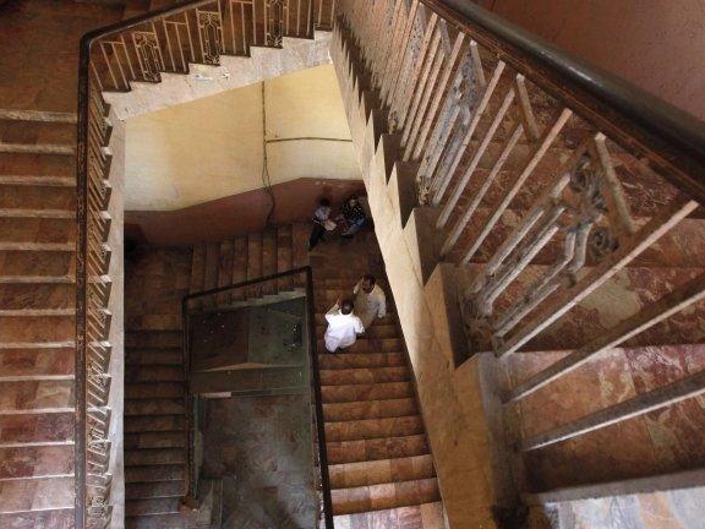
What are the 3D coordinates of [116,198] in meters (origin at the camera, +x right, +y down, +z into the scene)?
(-2.39, -0.67, 5.05)

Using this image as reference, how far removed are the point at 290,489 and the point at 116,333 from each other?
3.69 m

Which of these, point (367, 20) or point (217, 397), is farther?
point (217, 397)

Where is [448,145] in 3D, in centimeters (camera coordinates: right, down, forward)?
(41, -51, 204)

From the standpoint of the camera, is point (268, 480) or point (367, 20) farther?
point (268, 480)

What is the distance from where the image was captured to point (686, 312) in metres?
1.87

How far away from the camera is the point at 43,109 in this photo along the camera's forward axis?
15.5ft

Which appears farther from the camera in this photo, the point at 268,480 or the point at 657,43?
the point at 268,480

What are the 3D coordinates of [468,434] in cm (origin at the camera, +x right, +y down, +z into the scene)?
(44, 65, 181)

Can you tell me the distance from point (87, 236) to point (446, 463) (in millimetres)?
3021

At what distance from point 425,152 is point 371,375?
14.0 feet

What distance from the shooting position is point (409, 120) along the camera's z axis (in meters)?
2.52

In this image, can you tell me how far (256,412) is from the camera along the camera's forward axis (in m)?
7.81

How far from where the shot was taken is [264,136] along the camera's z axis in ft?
23.1

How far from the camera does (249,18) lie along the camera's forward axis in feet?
17.7

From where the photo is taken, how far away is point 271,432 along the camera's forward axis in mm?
7610

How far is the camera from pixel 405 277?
2.49 metres

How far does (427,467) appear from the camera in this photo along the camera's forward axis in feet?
17.7

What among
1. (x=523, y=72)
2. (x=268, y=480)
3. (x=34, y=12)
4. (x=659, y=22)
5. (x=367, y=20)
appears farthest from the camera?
(x=268, y=480)

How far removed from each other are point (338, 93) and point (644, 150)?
632cm

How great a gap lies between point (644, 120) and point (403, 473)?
17.1 ft

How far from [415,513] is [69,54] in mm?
6074

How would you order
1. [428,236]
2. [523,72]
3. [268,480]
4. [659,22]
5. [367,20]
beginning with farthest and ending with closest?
[268,480] > [367,20] > [659,22] > [428,236] > [523,72]
